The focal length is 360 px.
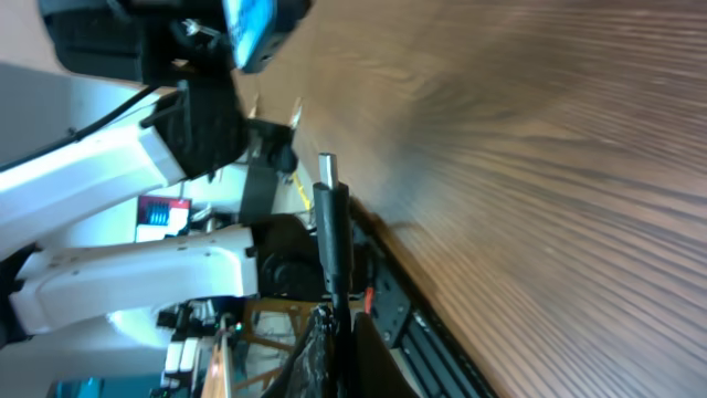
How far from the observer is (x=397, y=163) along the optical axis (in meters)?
0.46

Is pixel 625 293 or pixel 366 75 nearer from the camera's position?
pixel 625 293

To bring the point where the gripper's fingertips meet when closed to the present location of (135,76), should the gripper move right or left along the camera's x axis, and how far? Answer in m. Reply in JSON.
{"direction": "left", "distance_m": 0.149}

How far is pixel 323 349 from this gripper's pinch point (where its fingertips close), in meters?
0.03

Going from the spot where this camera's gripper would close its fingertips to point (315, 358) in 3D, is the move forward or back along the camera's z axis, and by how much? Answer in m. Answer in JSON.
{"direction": "back", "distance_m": 0.028}

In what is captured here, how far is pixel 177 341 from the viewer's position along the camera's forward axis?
1.94m

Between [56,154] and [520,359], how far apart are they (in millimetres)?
383

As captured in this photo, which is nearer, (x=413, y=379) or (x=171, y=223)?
(x=413, y=379)

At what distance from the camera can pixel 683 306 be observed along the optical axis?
18.8cm

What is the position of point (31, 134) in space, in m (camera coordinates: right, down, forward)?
(-2.514, -0.500, 2.799)

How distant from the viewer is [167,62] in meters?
0.25

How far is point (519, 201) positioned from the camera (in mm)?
286

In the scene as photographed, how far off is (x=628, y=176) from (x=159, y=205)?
12.589 feet

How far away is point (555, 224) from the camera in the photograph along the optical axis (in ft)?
0.84

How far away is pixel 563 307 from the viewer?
0.24 m

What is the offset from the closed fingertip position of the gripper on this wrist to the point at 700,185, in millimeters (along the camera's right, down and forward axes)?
(186, -42, 93)

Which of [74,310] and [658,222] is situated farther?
[74,310]

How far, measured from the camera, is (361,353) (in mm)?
70

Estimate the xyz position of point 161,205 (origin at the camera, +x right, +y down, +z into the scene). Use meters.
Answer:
(-1.838, 0.071, 3.483)

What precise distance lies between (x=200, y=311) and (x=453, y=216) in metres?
1.94

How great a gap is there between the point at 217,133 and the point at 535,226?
25.2cm

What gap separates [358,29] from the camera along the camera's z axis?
0.62 m

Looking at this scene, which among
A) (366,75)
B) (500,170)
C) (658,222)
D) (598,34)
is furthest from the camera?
(366,75)

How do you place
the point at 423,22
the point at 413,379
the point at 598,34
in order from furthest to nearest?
1. the point at 423,22
2. the point at 413,379
3. the point at 598,34

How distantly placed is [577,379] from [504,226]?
11.7 centimetres

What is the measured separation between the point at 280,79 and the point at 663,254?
2.654ft

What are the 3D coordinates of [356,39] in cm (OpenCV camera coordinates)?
(1.1, -27.7, 62.4)
